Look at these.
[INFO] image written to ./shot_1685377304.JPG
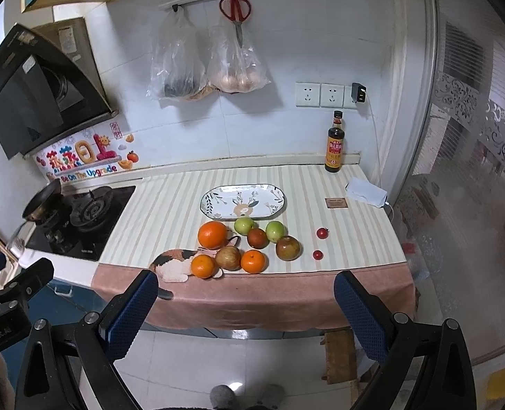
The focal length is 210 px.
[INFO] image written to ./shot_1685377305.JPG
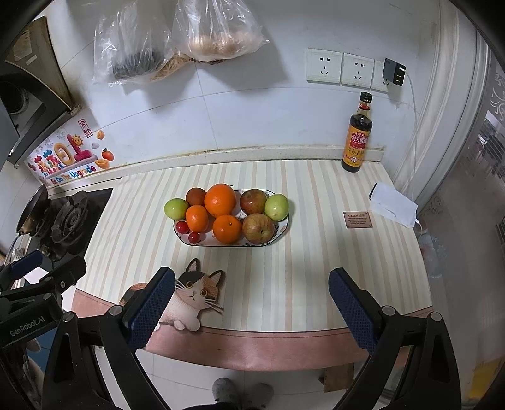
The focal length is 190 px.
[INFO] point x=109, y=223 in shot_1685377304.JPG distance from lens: 72.7cm
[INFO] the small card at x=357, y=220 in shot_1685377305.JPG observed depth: 44.3cm
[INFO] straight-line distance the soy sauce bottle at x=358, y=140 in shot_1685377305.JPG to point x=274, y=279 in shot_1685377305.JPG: 41.7cm
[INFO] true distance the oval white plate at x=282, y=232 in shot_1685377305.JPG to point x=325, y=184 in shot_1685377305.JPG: 21.0cm
